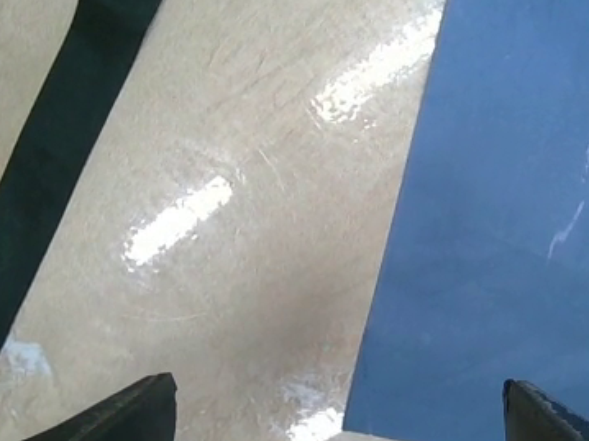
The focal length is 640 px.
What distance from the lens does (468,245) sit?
0.789ft

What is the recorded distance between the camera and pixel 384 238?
241 mm

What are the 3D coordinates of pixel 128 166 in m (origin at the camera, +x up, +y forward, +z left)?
(0.019, 0.244, 0.059)

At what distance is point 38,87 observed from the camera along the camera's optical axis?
0.245 meters

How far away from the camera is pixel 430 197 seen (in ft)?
0.789

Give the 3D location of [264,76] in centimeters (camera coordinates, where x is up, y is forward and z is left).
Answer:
(5.2, 24.1, 1.0)

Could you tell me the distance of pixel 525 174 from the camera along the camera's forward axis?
0.783ft

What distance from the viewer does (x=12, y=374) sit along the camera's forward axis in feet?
0.815

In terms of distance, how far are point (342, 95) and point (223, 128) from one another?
4.5 centimetres

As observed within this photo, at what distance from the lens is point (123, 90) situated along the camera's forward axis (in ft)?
0.799

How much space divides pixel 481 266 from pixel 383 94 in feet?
0.246

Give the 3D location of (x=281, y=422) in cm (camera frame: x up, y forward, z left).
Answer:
(-7.9, 24.5, 0.5)

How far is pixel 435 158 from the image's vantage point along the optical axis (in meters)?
0.240

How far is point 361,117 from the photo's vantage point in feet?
0.789

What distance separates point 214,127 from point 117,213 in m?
0.048

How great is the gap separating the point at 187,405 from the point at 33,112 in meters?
0.121

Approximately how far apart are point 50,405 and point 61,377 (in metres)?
0.012

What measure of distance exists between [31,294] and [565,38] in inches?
8.67
